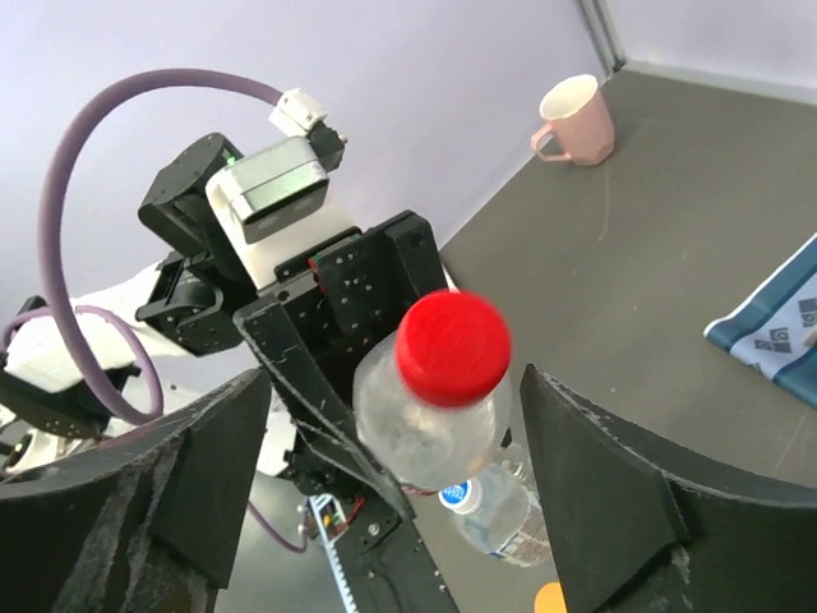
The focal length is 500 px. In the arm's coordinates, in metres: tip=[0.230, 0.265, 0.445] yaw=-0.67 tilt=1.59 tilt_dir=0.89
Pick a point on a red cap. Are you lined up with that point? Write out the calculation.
Red cap: at (452, 332)
Spot straight below the gripper: (468, 438)
Offset right in the image ≈ 0.025 m, ignoring height (the point only appears left of the landing spot because of the viewpoint)
Offset up in the image ≈ 0.001 m
Image right, in the arm's axes = (cos(yaw), sin(yaw)) = (cos(-0.67), sin(-0.67)) = (0.784, -0.621)
Image up, in the arm's axes = (-sin(yaw), cos(yaw)) = (0.621, 0.784)
Move = offset right × image right + offset up × image up = 0.025 × (0.784, -0.621) + 0.001 × (0.621, 0.784) = (0.020, -0.015) m
New position = tip + move = (0.230, 0.265) + (0.020, -0.015) = (0.250, 0.250) m
Length of the move = √(0.020² + (-0.015)²) = 0.025 m
Lined up (within 0.02 m)? 0.025 ≥ 0.02, so no
